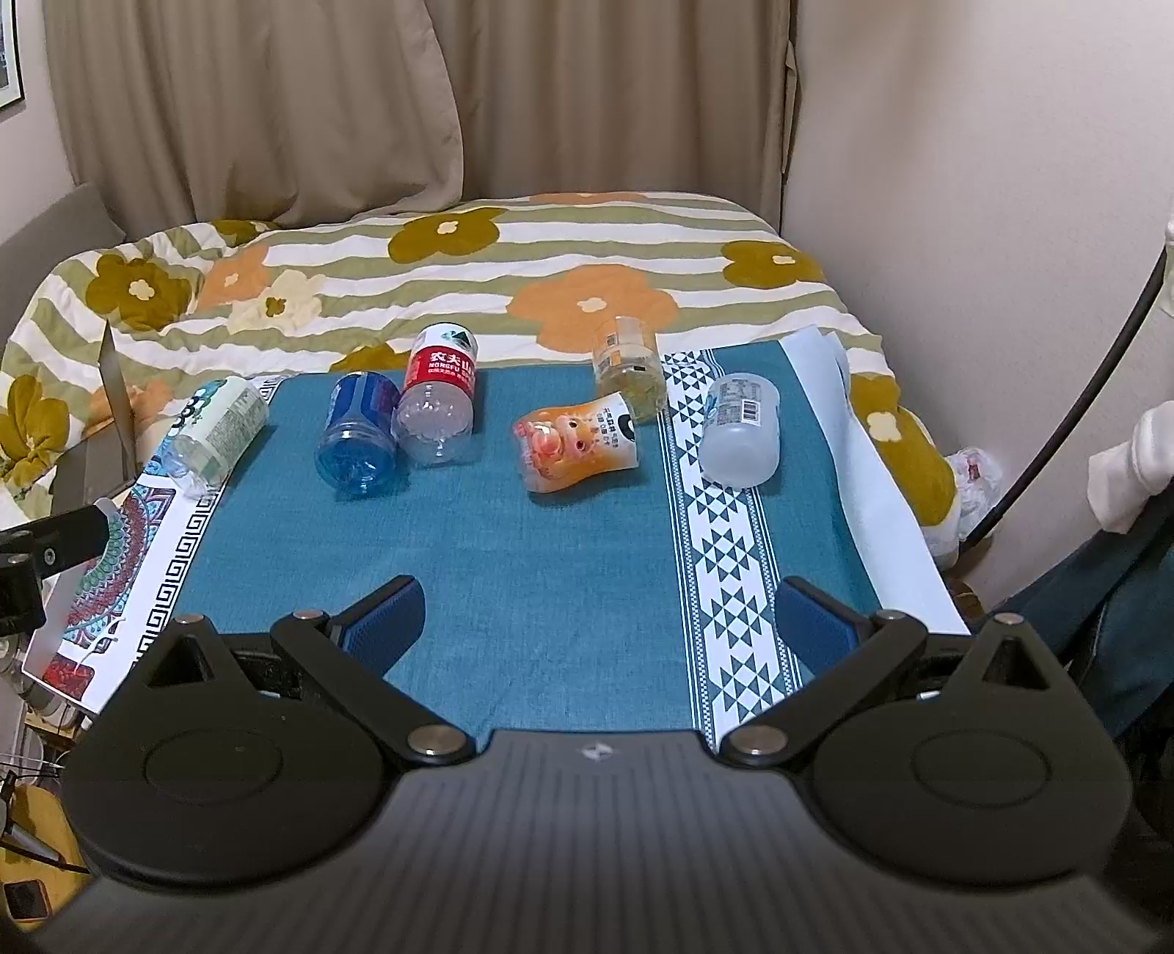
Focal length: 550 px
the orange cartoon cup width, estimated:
0.052m
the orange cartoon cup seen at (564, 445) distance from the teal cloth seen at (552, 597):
0.103m
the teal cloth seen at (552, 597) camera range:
0.348m
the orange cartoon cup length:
0.083m
